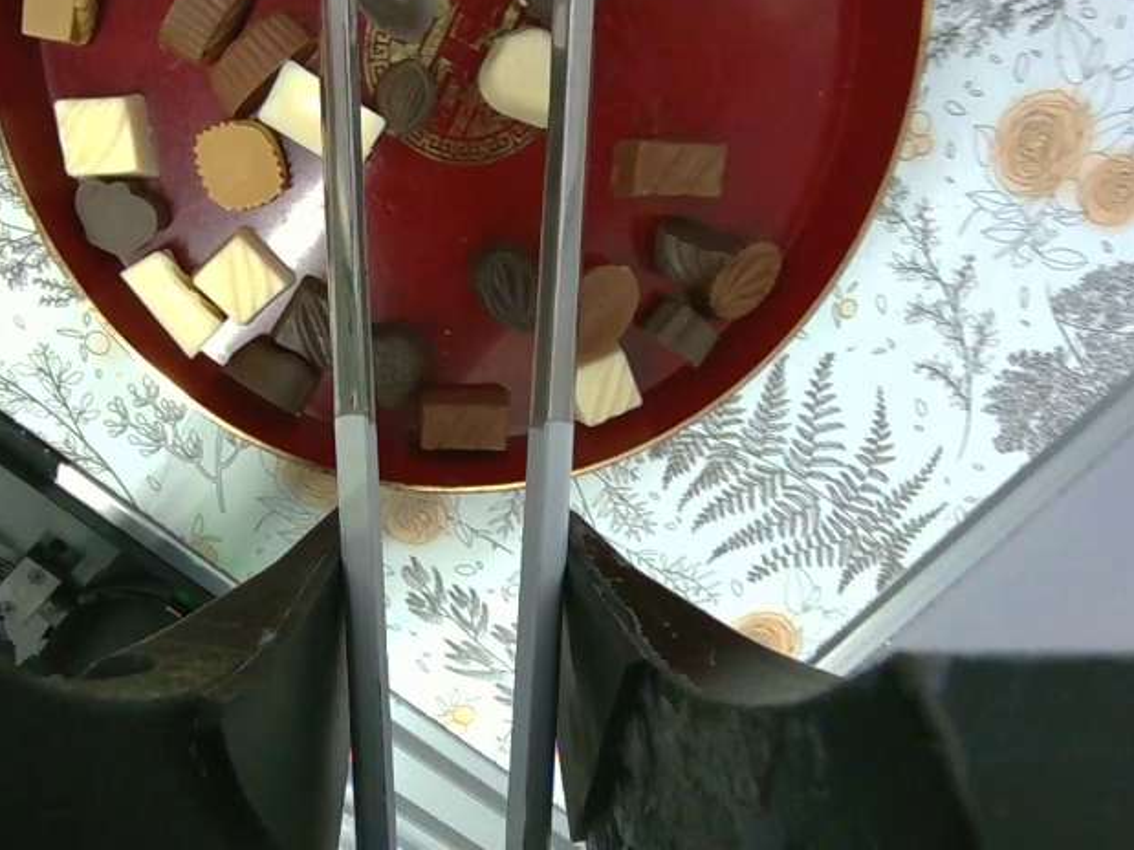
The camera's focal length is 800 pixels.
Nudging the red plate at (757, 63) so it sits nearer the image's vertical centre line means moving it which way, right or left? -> Left.
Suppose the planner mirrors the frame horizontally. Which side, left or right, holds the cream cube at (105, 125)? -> Right.
